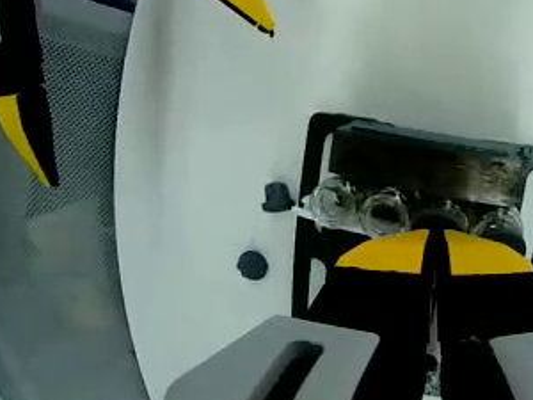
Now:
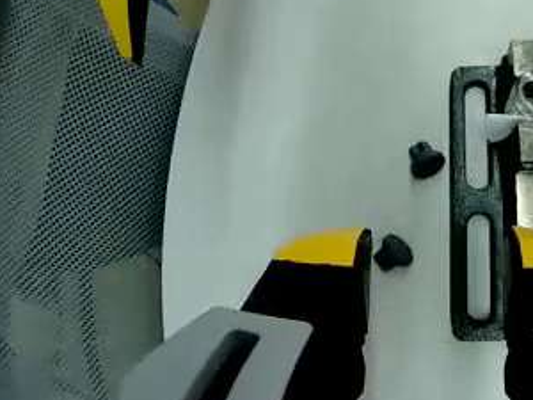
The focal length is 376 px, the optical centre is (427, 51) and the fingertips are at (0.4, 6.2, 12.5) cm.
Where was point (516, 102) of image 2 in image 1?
[315, 201]
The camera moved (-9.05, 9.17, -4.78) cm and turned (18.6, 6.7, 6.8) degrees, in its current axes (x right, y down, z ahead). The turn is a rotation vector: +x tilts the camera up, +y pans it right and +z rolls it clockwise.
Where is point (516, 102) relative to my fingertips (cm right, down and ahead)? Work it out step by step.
In image 1: (315, 201)
Lens distortion: large, but it has little effect on this depth
With the camera's turn undone = (315, 201) rotated by (-18.6, -6.7, -6.8) degrees = (265, 403)
Parallax in y = 403 - 102 = 301 px
Pixels from centre = 403 - 51 = 352 px
Depth = (focal length × move down - pixels from centre × move ahead) / parallax = (376 × 9.17 - 352 × (-4.78)) / 301 = (3447.92 - (-1682.56)) / 301 = 5130.48 / 301 = 17.0 cm
Right of the camera = (x - centre x) × depth / focal length = (516 - 427) × 17.0 / 376 = 4.0 cm
Down from the camera = (y - centre y) × depth / focal length = (102 - 51) × 17.0 / 376 = 2.3 cm
From the fingertips = (right, down, depth) - fingertips = (4.0, 2.3, 17.0) - (0.4, 6.2, 12.5) = (3.6, -3.9, 4.5) cm
Between the fingers? no
